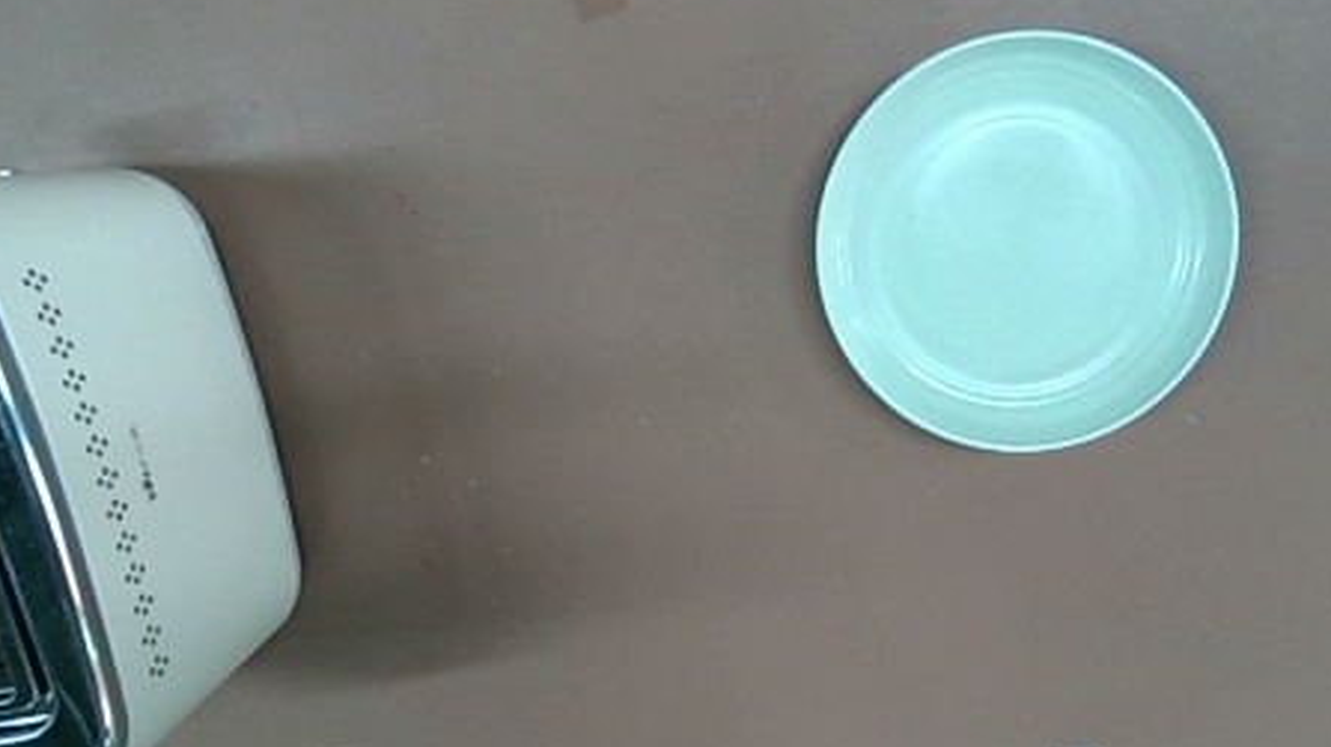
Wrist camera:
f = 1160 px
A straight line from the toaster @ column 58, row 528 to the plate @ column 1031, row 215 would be 42.7 centimetres long.
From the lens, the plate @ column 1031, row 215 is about 55.6 centimetres away.
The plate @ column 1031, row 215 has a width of 19.9 centimetres.
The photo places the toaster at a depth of 41.4 centimetres.
